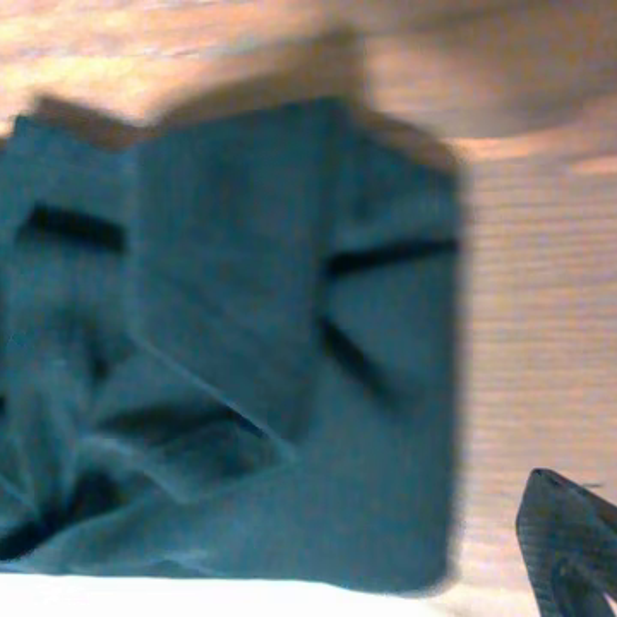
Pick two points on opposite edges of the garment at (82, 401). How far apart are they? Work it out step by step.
Physical size ≈ 16.4 cm
Edge pixels: (82, 141), (82, 573)
Size in the image = 573 - 141 = 432 px
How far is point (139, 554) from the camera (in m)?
0.210
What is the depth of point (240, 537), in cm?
20.9
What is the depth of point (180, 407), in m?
0.198
